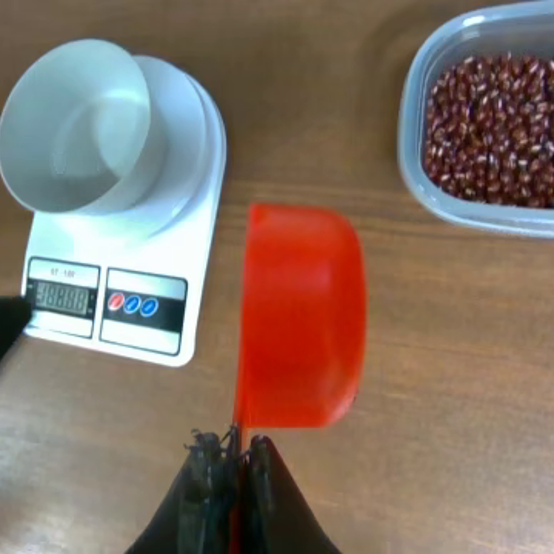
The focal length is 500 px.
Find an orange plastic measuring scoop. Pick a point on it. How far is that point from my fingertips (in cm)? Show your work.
Where the fingertips would meet: at (240, 460), depth ≈ 9.5 cm
Orange plastic measuring scoop: at (302, 339), depth ≈ 9.4 cm
Ahead = object depth - fingertip depth = 9.4 - 9.5 = -0.1 cm
Right of the fingertips ≈ 1.2 cm
Down from the fingertips ≈ -2.3 cm
Distance = √(ahead² + right² + down²) = √((-0.1)² + 1.2² + (-2.3)²) = 2.6 cm
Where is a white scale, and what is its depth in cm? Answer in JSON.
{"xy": [114, 266], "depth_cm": 37.2}
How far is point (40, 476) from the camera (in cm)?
39.0
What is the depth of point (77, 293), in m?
0.382
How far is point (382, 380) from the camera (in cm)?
32.0
